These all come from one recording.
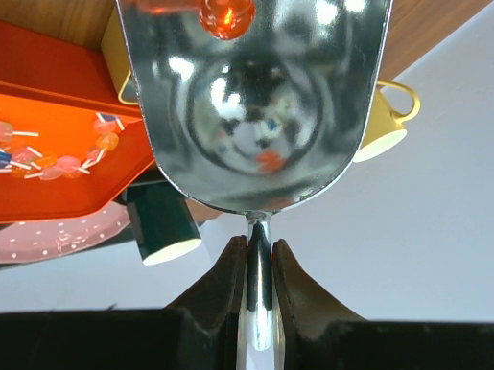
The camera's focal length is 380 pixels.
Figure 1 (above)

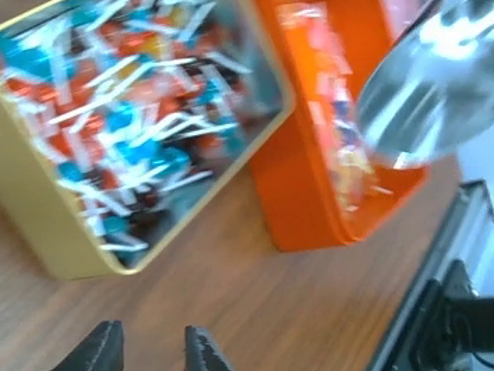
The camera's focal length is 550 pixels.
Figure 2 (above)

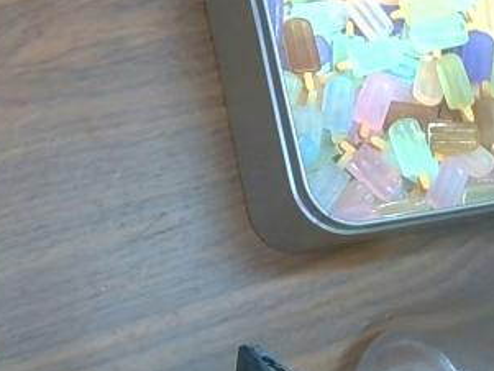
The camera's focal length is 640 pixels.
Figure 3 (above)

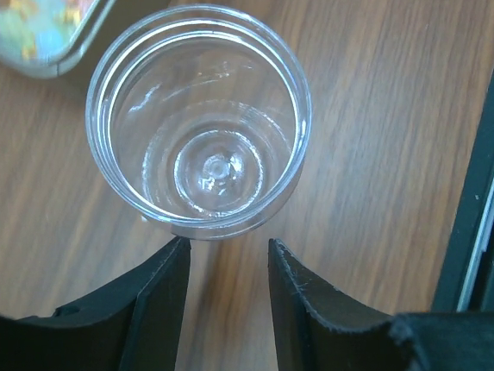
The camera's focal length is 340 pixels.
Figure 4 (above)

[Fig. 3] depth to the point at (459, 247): 33.2 centimetres.
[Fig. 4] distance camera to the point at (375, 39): 23.1 centimetres.
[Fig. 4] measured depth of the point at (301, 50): 22.8 centimetres.
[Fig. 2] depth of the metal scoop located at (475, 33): 20.5 centimetres.
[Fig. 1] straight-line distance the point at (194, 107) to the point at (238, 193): 3.1 centimetres.
